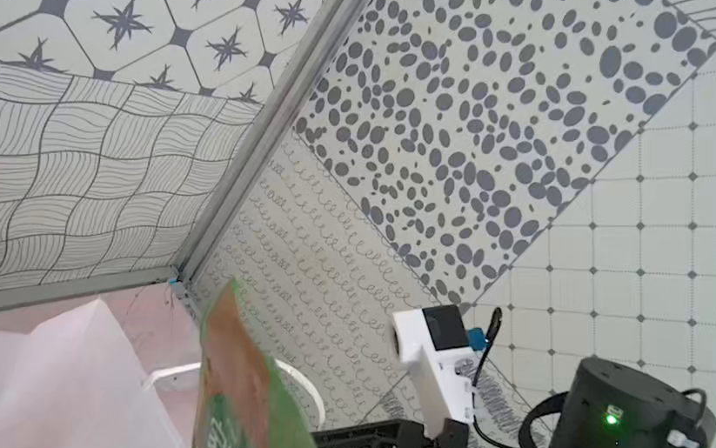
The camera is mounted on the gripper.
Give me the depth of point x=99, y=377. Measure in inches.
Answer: 13.9 inches.
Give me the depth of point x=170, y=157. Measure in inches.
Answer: 27.6 inches.
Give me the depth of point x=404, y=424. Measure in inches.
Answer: 13.0 inches.
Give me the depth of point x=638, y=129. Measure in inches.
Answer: 22.2 inches.
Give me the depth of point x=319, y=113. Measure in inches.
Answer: 29.8 inches.
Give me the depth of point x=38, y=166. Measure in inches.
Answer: 22.3 inches.
